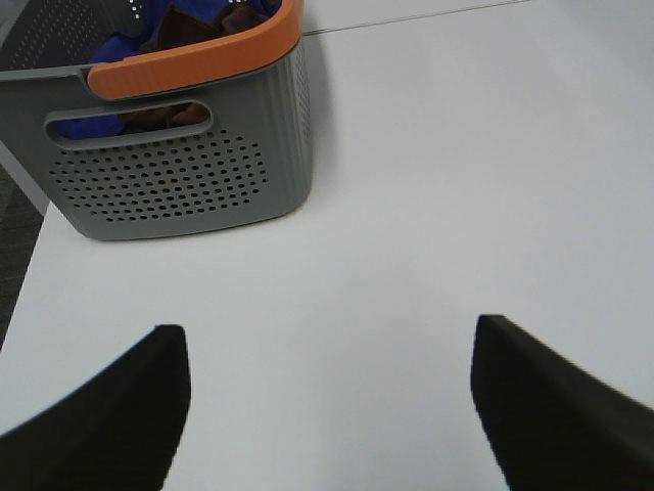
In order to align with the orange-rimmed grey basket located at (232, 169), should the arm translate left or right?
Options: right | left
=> left
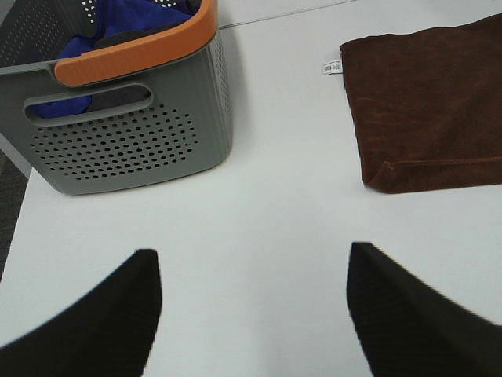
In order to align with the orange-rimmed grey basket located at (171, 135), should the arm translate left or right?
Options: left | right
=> left
